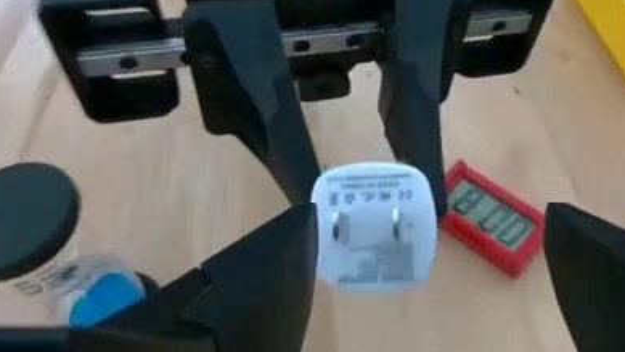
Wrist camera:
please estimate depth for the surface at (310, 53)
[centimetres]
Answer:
19
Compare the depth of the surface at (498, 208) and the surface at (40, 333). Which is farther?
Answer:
surface at (498, 208)
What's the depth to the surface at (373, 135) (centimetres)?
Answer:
32
